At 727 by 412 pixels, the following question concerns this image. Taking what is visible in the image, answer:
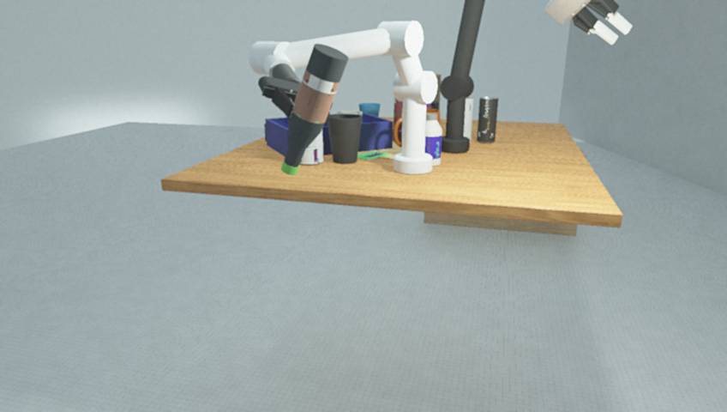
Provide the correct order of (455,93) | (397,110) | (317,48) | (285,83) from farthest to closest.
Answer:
(397,110), (455,93), (285,83), (317,48)

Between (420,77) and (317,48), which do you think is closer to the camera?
(317,48)

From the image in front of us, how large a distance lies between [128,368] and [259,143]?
36.33 inches

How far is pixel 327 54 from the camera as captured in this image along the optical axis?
80.9cm

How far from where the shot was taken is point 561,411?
5.090 feet

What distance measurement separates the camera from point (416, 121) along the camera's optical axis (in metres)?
1.14

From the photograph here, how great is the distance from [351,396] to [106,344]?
3.126 feet

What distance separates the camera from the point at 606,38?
109.2cm

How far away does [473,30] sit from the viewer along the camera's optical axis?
126.3cm

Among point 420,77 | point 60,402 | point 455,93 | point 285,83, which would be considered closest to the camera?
point 285,83

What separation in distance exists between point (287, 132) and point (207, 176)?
0.774 feet

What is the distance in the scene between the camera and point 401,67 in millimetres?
1079

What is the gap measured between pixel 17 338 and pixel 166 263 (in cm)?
74.8

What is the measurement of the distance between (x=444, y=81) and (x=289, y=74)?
505 millimetres

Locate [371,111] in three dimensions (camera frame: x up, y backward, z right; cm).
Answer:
(31.5, -171.0, 2.7)

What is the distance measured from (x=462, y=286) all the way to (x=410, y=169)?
1.31m

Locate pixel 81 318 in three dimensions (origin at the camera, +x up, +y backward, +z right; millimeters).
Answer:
(-450, -2072, -1137)

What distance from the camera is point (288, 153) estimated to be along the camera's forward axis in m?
0.91

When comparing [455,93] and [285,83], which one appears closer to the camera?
[285,83]

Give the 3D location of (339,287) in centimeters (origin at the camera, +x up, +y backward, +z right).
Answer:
(-36.9, -231.8, -10.6)

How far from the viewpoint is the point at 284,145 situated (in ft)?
4.31

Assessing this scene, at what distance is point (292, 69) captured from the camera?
1023mm

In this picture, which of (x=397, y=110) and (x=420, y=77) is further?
(x=397, y=110)
